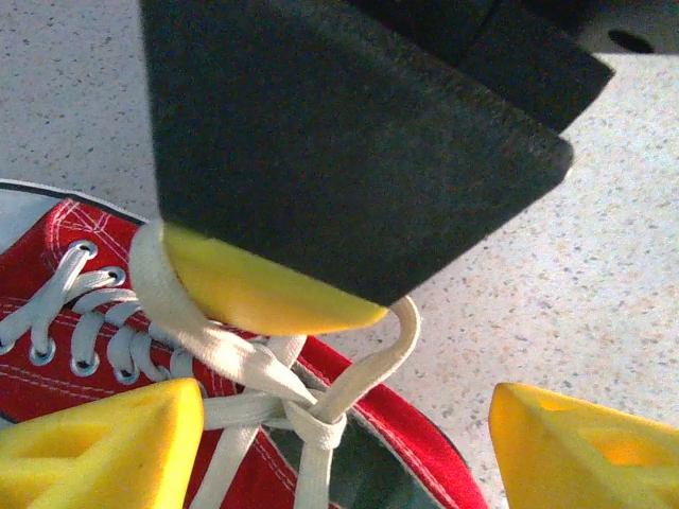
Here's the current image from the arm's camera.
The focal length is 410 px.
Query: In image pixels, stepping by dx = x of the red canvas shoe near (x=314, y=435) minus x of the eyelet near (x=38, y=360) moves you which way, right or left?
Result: right
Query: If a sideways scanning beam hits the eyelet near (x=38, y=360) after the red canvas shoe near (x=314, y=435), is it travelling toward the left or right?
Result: left
